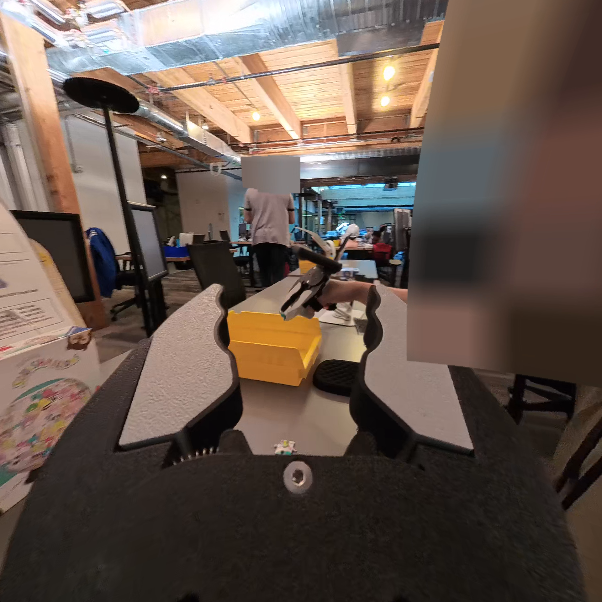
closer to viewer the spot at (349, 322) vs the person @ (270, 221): spot at (349, 322)
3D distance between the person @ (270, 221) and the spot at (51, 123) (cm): 211
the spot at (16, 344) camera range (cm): 34
